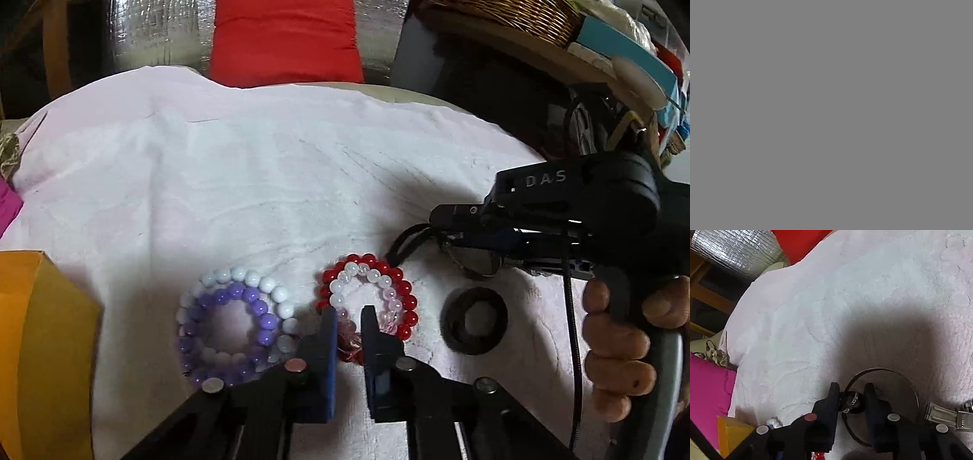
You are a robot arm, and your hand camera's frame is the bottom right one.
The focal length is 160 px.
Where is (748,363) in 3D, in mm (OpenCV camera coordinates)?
(-254, 55, 434)

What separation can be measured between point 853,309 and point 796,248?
50.3 cm

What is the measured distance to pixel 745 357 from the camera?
0.527 meters

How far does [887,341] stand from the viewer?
13.1 centimetres

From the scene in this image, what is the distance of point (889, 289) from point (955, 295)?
0.222 feet

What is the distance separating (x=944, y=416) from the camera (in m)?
0.076

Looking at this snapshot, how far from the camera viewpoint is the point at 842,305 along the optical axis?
19.1cm

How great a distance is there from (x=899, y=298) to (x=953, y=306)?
0.173 ft

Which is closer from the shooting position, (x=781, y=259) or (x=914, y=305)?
(x=914, y=305)

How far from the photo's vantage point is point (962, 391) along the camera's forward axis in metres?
0.076

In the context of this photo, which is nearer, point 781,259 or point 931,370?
point 931,370

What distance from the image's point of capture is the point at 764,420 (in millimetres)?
245

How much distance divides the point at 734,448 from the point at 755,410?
9.9 cm

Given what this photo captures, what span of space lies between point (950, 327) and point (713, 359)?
0.853 m

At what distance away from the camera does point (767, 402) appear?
0.831 feet

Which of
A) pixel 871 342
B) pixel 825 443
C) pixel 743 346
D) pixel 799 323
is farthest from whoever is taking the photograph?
pixel 743 346

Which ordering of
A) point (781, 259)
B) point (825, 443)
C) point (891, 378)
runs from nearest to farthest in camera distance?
point (825, 443), point (891, 378), point (781, 259)

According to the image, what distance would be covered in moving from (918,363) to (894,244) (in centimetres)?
15.7

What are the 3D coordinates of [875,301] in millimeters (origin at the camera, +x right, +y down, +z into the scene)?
(45, -46, 155)

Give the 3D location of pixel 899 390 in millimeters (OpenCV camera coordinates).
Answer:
(51, 35, 110)

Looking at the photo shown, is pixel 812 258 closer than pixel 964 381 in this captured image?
No

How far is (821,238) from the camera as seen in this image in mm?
470

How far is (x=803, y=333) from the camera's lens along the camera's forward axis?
0.233 metres
